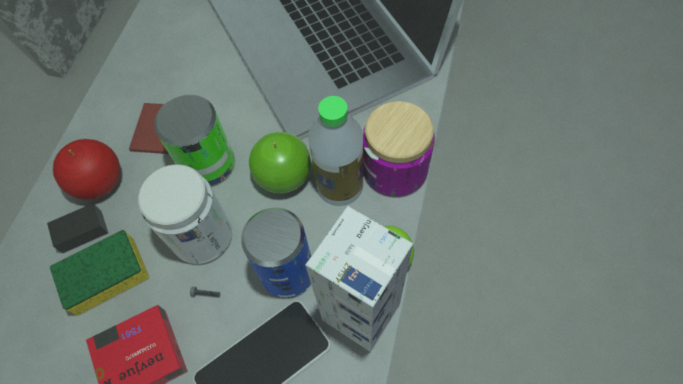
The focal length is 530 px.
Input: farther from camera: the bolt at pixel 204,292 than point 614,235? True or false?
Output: False
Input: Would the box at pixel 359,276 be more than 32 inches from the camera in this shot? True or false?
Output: False
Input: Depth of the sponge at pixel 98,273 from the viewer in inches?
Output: I'd estimate 24.5 inches.
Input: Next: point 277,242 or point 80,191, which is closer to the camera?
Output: Point 277,242, it seems.
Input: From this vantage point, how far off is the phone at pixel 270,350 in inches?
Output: 23.5 inches from the camera.
